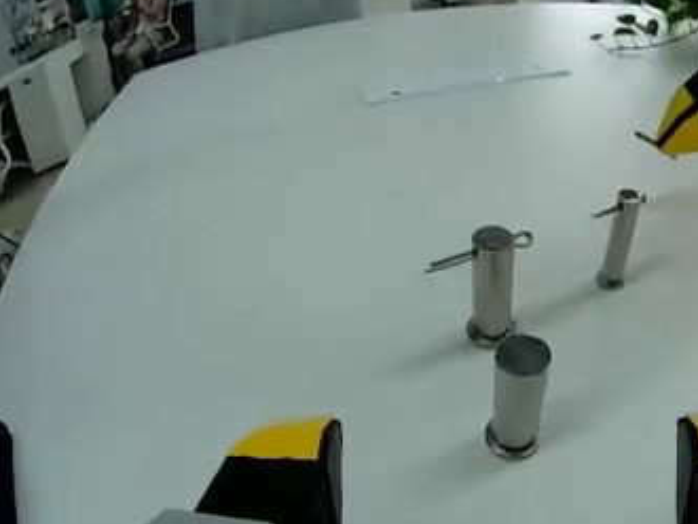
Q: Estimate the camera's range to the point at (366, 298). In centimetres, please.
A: 26.9 cm
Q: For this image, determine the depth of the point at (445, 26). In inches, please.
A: 32.1 in
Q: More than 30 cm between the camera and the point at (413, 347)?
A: nope
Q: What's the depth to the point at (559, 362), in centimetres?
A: 20.6 cm
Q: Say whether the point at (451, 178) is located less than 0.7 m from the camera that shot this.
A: yep
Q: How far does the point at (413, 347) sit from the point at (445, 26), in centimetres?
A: 80.0 cm
